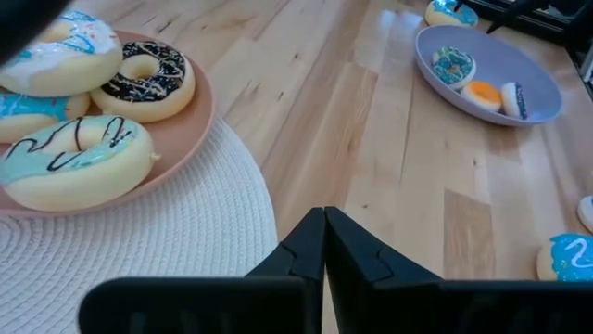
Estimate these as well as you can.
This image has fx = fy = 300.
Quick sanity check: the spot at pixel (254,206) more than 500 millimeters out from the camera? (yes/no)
No
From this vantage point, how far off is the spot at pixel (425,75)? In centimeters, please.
36.8 centimeters
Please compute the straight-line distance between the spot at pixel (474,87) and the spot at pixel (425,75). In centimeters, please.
5.8 centimeters
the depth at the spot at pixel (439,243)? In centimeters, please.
24.5 centimeters
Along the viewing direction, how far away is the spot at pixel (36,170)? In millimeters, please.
159 millimeters
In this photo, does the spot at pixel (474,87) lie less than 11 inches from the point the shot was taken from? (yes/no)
No
